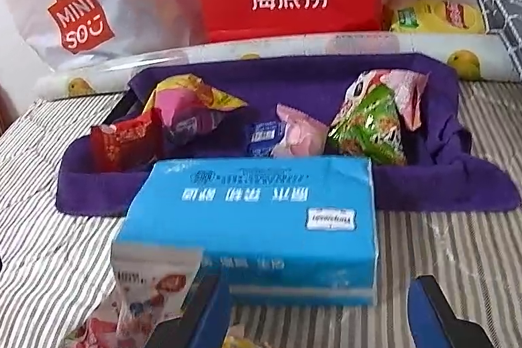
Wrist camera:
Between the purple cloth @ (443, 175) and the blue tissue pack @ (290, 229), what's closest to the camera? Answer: The blue tissue pack
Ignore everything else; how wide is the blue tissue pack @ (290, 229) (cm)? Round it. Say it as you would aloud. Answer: Nine centimetres
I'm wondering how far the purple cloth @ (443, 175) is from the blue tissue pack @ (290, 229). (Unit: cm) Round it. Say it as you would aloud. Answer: Thirteen centimetres
